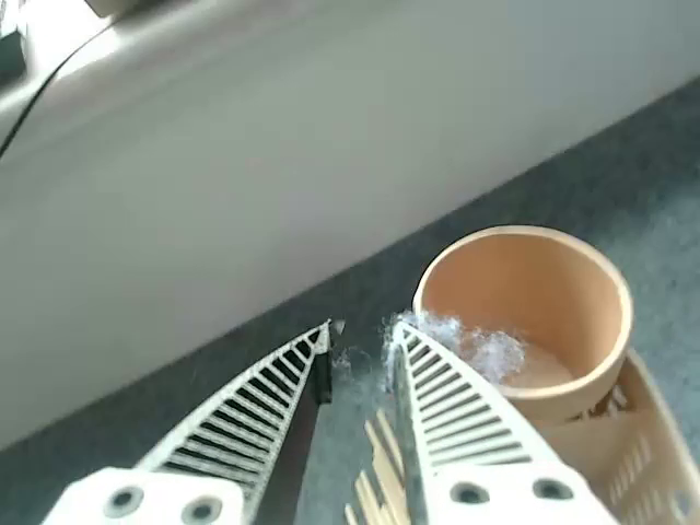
between the pale wall at pixel [328, 163] and the surface at [4, 241] which is further from camera
The pale wall at pixel [328, 163] is deeper.
In this picture, how far from the camera is the surface at [36, 492]?
About 40.8 cm from the camera.
The surface at [675, 264] vs the surface at [289, 300]: is the first one farther from the camera? Reply YES or NO.
NO.
Which of the surface at [222, 247] and the surface at [434, 248] is the camera farther from?
Probably the surface at [434, 248].
How far from the camera would you say the surface at [674, 214] is?
I'd estimate 39.0 cm.
